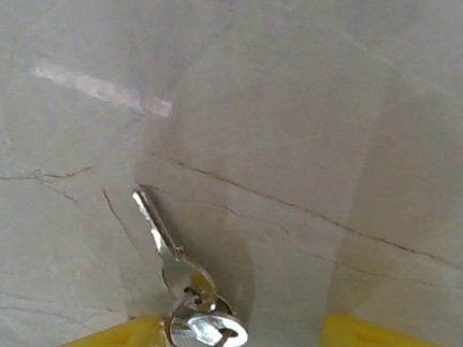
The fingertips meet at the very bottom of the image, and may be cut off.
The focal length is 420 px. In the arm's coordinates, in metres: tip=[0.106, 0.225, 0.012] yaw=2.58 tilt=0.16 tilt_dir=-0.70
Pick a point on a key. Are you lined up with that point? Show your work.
Key: pixel (161, 237)
Where the gripper would land: (242, 334)
Offset right in the picture ≈ -0.016 m
Offset up in the picture ≈ 0.023 m
Picture right, in the arm's axes = (cos(yaw), sin(yaw)) = (cos(2.58), sin(2.58)) = (-0.846, 0.533)
Picture up, in the arm's axes = (-sin(yaw), cos(yaw)) = (-0.533, -0.846)
Move = offset right * picture right + offset up * picture up = -0.016 * (-0.846, 0.533) + 0.023 * (-0.533, -0.846) = (0.001, -0.028) m
Target = tip + move = (0.106, 0.225) + (0.001, -0.028) = (0.107, 0.197) m
Distance to move = sqrt(0.001^2 + (-0.028)^2) = 0.028 m
Lined up (within 0.02 m)? 0.028 >= 0.02, so no
